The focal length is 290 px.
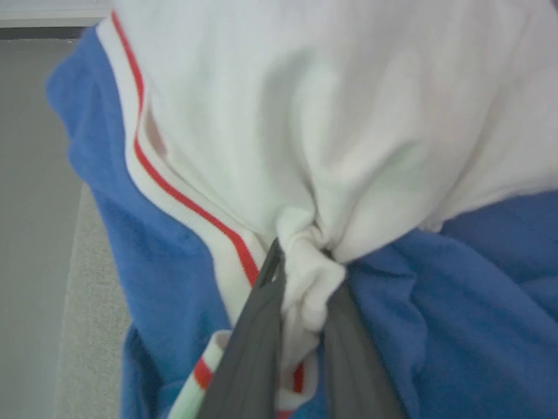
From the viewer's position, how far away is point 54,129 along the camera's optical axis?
0.71 m

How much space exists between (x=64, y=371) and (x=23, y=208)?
2.368 ft

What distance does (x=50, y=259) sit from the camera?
2.205 feet

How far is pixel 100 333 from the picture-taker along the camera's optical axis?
0.518 feet

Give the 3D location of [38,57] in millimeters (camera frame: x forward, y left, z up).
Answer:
(705, 567, 357)

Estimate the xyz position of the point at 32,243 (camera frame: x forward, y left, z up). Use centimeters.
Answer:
(69.2, 55.0, -7.6)

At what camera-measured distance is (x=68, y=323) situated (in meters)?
0.17

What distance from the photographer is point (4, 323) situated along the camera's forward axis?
68.9cm

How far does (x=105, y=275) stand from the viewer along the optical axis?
0.16 metres

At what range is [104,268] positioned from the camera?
15.9cm

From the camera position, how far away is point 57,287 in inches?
25.82

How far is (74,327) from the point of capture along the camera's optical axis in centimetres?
16.9

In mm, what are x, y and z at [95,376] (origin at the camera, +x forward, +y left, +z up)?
(157, 94, -86)
